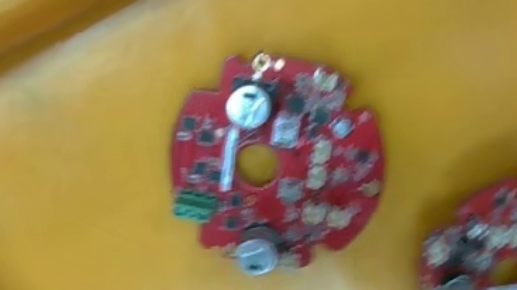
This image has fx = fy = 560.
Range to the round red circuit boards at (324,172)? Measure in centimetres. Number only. 23.0
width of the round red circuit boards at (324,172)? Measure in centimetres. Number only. 9.0
